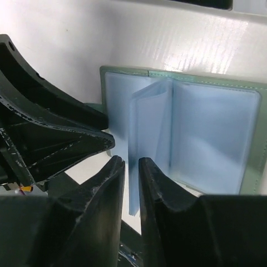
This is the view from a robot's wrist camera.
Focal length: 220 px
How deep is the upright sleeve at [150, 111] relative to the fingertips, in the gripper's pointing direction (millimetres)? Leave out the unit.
25

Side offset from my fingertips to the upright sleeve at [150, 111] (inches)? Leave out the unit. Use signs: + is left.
-0.5

